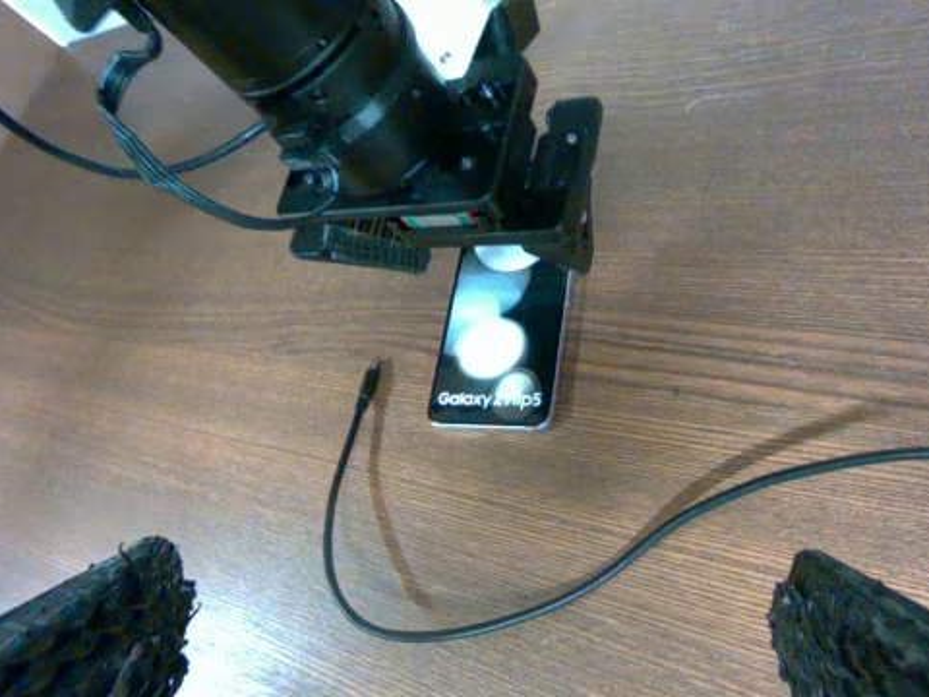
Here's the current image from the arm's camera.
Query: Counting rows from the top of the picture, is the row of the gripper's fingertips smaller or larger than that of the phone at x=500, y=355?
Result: Larger.
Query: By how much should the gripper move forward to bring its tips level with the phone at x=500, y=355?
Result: 0.219 m.
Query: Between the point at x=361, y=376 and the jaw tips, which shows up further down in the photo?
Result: The jaw tips.
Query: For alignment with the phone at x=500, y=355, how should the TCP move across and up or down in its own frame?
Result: 0.005 m to the right, then 0.066 m down.
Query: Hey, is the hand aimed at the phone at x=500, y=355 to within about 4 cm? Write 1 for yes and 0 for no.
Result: 0
